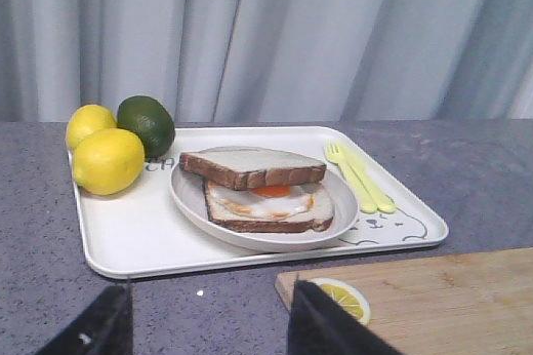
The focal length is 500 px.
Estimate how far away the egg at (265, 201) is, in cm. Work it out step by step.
Actual span ~ 10.3 cm
Opposite edges: (214, 199), (313, 204)
Apparent span = sqrt((313 - 214)**2 + (204 - 199)**2) = 99 px
Distance from the camera = focal length * actual span / apparent span = 500 * 10.3 / 99 = 52.0 cm
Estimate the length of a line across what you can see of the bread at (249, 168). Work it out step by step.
Actual span ~ 15.1 cm
Opposite edges: (181, 168), (325, 168)
Apparent span = 325 - 181 = 144 px
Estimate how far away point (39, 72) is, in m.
0.634
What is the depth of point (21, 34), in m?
0.622
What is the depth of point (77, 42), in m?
0.628
